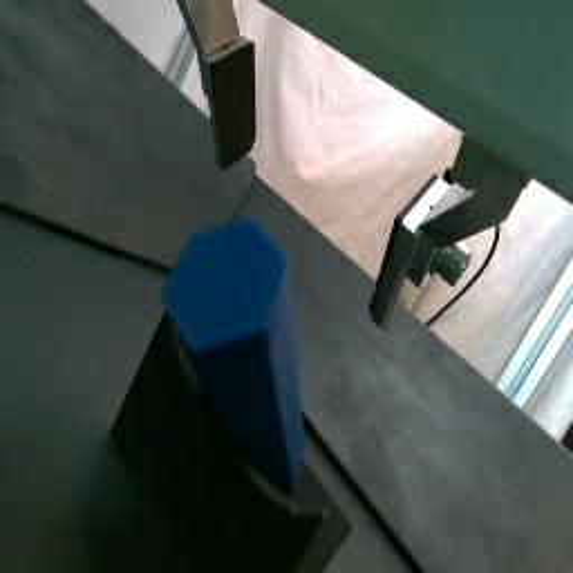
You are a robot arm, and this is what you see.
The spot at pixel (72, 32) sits 37.4cm from the camera.
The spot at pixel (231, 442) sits 16.7cm from the camera.
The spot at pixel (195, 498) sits 17.1cm from the camera.
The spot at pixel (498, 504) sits 34.3cm from the camera.
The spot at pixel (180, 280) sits 13.9cm from the camera.
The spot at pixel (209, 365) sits 13.0cm from the camera.
